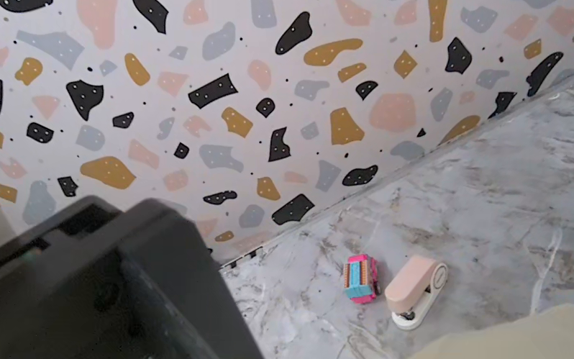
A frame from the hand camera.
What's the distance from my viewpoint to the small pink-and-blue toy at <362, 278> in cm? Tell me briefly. Close to 46.7 cm.
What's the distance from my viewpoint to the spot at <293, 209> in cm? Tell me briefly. Close to 65.3 cm.
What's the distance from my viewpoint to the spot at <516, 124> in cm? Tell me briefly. Close to 54.2 cm.
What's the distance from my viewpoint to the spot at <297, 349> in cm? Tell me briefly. Close to 47.2 cm.
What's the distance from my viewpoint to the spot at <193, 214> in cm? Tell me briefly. Close to 63.1 cm.
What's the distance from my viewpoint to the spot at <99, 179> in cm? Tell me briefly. Close to 58.1 cm.
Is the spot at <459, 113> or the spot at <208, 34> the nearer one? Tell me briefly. It looks like the spot at <208, 34> is nearer.
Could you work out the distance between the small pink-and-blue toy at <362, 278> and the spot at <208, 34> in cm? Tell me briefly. They're about 28.4 cm apart.
